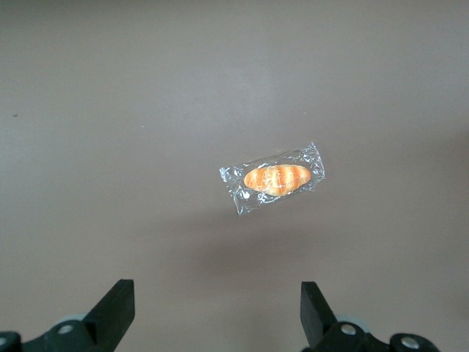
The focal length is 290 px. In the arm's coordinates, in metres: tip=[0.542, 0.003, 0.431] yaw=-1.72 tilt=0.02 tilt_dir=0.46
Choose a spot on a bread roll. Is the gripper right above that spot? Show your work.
Bread roll: at (277, 180)
Spot straight below the gripper: (231, 173)
Error right in the image ≈ 0.091 m
Error up in the image ≈ -0.011 m
Image right, in the arm's axes = (cos(yaw), sin(yaw)) = (cos(-1.72), sin(-1.72)) = (-0.149, -0.989)
Image up, in the arm's axes = (-sin(yaw), cos(yaw)) = (0.989, -0.149)
Move = error right × image right + error up × image up = 0.091 × (-0.149, -0.989) + (-0.011) × (0.989, -0.149) = (-0.024, -0.088) m
Goal = tip + move = (0.542, 0.003) + (-0.024, -0.088) = (0.518, -0.085) m
Length of the move = √((-0.024)² + (-0.088)²) = 0.091 m
Lined up (within 0.02 m)? 0.091 ≥ 0.02, so no
